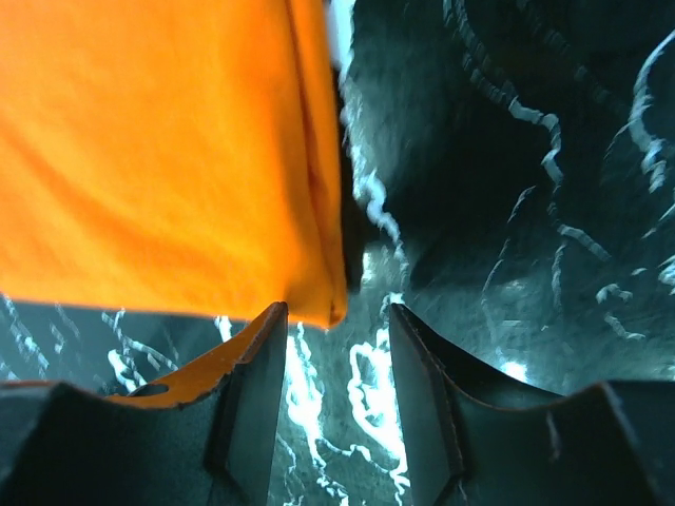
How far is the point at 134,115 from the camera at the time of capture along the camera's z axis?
0.143 meters

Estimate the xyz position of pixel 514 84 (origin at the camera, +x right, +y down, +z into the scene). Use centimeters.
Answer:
(4.7, -4.7, 11.3)

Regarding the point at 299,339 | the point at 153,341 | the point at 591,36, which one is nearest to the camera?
the point at 591,36

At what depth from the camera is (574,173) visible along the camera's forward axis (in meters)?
0.118

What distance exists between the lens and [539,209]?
4.97 inches

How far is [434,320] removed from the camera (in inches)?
6.32

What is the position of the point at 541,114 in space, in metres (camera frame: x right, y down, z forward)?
(0.055, -0.040, 0.114)

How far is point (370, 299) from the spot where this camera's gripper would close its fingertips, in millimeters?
22

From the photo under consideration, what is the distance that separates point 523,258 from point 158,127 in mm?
131

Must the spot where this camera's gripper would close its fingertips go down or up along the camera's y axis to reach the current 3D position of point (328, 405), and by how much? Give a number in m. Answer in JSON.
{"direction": "down", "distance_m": 0.056}

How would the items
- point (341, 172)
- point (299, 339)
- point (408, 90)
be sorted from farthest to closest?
1. point (299, 339)
2. point (341, 172)
3. point (408, 90)

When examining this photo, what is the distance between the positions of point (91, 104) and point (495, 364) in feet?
0.585

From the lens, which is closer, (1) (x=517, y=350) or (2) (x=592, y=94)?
(2) (x=592, y=94)

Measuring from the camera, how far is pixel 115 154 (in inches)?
6.01

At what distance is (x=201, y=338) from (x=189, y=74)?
0.139m

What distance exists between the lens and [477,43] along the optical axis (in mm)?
111

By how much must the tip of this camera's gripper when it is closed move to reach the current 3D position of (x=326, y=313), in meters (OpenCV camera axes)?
(-0.004, 0.001, 0.004)

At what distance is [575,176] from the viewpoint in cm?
11.8

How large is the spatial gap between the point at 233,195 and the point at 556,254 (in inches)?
4.25

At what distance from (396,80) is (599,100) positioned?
55 millimetres

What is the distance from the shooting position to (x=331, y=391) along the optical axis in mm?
203

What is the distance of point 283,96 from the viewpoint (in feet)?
0.404

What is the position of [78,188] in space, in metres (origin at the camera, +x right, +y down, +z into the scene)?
(-0.106, -0.028, 0.165)

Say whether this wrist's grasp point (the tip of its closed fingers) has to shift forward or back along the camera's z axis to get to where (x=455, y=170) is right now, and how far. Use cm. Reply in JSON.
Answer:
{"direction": "back", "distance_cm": 2.0}

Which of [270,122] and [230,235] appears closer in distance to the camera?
[270,122]

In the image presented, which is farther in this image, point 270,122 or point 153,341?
point 153,341

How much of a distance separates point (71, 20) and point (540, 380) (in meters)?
0.208
